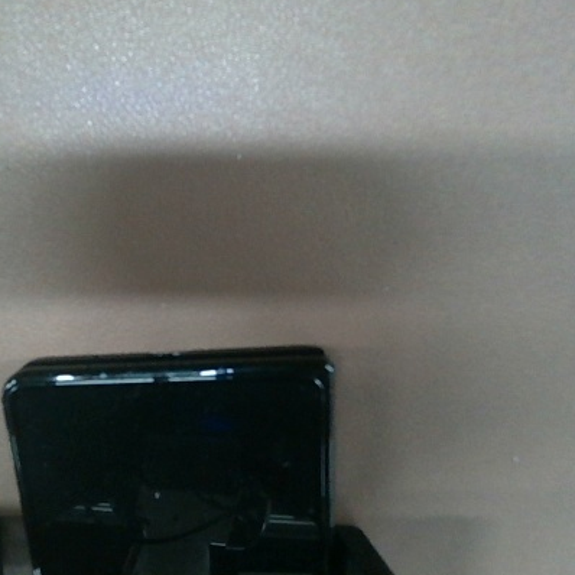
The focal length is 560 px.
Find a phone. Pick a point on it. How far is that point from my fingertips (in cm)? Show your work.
Where the fingertips would meet: pixel (174, 536), depth ≈ 16.4 cm
Phone: pixel (174, 471), depth ≈ 12.6 cm
Ahead = object depth - fingertip depth = 12.6 - 16.4 = -3.8 cm
Right of the fingertips ≈ 0.2 cm
Down from the fingertips ≈ -2.9 cm
Total distance = sqrt(ahead^2 + right^2 + down^2) = sqrt((-3.8)^2 + 0.2^2 + (-2.9)^2) = 4.8 cm
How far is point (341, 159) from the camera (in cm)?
11.3
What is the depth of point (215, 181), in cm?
11.5
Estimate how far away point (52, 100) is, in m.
0.11
